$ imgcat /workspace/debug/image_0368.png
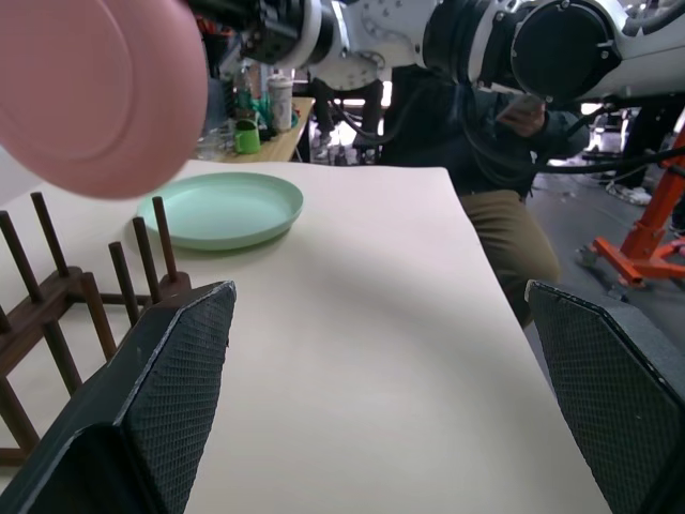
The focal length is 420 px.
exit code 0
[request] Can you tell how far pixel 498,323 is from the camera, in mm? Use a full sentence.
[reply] Pixel 498,323 appears at a camera distance of 359mm.
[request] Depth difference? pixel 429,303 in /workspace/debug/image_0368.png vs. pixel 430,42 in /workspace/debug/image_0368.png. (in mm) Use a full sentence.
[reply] The depth of pixel 429,303 in /workspace/debug/image_0368.png minus the depth of pixel 430,42 in /workspace/debug/image_0368.png comes out to 57mm.
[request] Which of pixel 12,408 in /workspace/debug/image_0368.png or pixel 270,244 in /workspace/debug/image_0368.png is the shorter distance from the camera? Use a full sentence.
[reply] The nearer to the camera, of pixel 12,408 in /workspace/debug/image_0368.png and pixel 270,244 in /workspace/debug/image_0368.png, is pixel 12,408 in /workspace/debug/image_0368.png.
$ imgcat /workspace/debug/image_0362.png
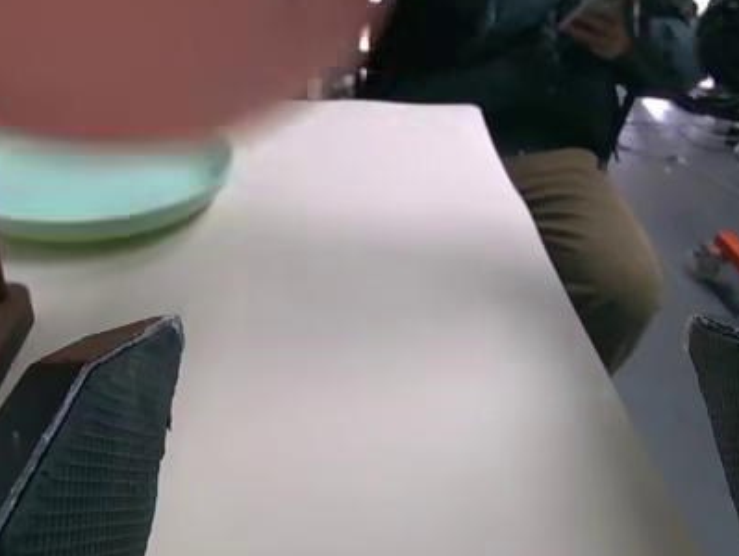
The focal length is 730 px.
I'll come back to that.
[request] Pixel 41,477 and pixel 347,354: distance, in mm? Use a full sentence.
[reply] Measured point to point, pixel 41,477 and pixel 347,354 are 304mm apart.
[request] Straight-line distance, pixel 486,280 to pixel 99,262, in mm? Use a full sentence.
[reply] The Euclidean distance from pixel 486,280 to pixel 99,262 measures 226mm.
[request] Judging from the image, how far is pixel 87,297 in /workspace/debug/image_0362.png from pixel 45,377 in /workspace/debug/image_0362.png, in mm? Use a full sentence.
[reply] Taking depth into account, pixel 87,297 in /workspace/debug/image_0362.png and pixel 45,377 in /workspace/debug/image_0362.png are 339mm apart.
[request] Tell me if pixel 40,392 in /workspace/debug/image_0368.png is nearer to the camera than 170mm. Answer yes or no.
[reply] No
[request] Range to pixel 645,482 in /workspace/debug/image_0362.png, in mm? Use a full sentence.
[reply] The depth of pixel 645,482 in /workspace/debug/image_0362.png is 307mm.
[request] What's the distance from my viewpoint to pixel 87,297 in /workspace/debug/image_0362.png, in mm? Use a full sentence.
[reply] Along the camera's viewing axis, pixel 87,297 in /workspace/debug/image_0362.png is 394mm out.
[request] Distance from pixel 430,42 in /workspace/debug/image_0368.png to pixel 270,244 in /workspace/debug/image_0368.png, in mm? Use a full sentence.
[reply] The direct distance between pixel 270,244 in /workspace/debug/image_0368.png and pixel 430,42 in /workspace/debug/image_0368.png works out to 256mm.
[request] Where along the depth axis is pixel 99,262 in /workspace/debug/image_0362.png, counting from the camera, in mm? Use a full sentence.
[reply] From where the picture was taken, pixel 99,262 in /workspace/debug/image_0362.png is about 423mm away.
